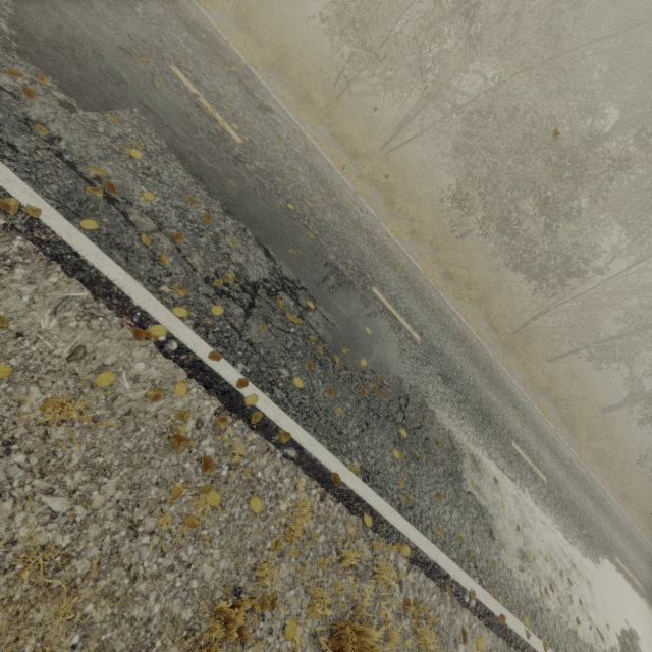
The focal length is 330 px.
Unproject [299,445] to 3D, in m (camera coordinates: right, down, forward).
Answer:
(-0.29, 1.30, 3.54)

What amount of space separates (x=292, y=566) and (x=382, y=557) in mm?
1268

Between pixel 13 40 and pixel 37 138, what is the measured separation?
4.46 feet

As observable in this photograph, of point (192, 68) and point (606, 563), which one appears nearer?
point (192, 68)

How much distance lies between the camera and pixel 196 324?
335 cm

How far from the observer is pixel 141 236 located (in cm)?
338

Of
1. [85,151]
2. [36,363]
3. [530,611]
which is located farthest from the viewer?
[530,611]

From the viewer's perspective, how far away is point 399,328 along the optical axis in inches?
251

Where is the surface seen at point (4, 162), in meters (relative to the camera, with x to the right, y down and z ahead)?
(-2.78, -1.41, 2.82)

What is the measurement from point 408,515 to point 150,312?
3.86 m

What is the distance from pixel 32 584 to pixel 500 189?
57.4 feet

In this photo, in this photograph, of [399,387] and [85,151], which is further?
[399,387]

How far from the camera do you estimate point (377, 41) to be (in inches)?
459

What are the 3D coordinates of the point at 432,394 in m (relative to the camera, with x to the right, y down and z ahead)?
(1.96, 1.27, 6.00)

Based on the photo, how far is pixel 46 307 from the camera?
2631 mm

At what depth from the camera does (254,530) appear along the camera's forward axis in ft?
9.60

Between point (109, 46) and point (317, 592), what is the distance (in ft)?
23.0

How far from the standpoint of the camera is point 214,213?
428 cm

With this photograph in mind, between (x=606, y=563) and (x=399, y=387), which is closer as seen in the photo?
(x=399, y=387)

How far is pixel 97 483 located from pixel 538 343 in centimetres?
1851

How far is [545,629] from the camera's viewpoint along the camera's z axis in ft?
16.5

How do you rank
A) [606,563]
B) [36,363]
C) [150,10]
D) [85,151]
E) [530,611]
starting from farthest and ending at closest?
[606,563], [150,10], [530,611], [85,151], [36,363]

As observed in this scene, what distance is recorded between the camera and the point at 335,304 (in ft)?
17.1
